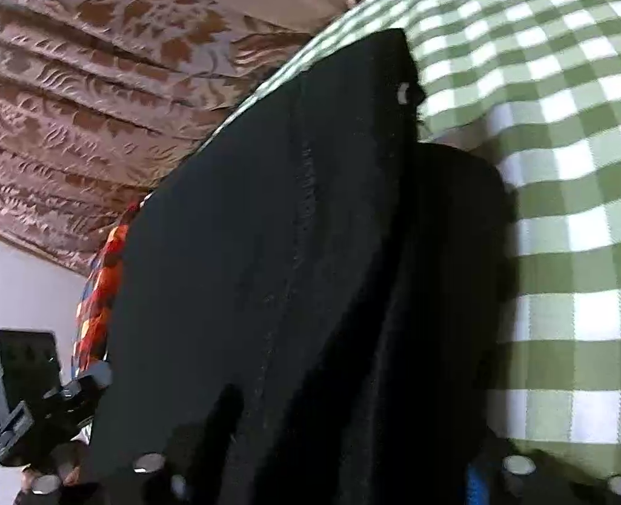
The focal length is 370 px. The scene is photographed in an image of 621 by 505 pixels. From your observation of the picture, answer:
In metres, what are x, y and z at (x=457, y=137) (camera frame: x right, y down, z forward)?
(0.064, -0.052, 0.150)

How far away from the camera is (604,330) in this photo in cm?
7.5

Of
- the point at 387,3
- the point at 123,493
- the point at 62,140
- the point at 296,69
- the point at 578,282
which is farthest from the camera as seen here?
the point at 62,140

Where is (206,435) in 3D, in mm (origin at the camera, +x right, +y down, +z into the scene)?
(-28, 48, 88)

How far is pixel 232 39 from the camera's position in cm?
40.5

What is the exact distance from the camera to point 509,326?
0.322ft

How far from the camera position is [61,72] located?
1.343 feet

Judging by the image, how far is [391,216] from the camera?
0.090 metres

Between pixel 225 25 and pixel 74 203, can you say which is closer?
pixel 225 25

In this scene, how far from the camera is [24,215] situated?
2.698 feet

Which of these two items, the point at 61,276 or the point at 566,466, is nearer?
the point at 566,466

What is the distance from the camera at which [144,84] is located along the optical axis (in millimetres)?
444

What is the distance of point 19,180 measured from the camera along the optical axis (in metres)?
0.693

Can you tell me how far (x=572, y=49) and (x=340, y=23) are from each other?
26.9 centimetres

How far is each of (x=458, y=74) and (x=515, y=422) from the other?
0.164 metres

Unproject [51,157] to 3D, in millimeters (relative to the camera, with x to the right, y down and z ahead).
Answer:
(-512, -206, 594)

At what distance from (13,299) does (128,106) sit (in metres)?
1.695

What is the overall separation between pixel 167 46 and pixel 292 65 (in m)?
0.168

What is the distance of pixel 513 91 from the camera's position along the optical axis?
134 mm

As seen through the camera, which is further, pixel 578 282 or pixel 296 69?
pixel 296 69

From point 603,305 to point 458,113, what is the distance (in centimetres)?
11.0

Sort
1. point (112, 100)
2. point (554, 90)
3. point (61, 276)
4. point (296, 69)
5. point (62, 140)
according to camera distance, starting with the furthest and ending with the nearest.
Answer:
point (61, 276)
point (62, 140)
point (112, 100)
point (296, 69)
point (554, 90)

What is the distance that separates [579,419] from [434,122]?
14.2 centimetres
